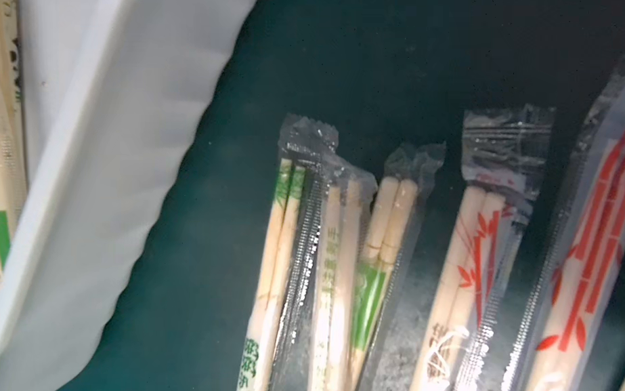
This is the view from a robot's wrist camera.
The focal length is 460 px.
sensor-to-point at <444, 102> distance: 133mm.
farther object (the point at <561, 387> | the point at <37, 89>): The point at <37, 89>.
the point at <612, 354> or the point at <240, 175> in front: The point at <612, 354>.
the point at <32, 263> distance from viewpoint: 120mm.
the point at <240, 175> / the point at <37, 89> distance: 95mm.
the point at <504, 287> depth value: 130mm.
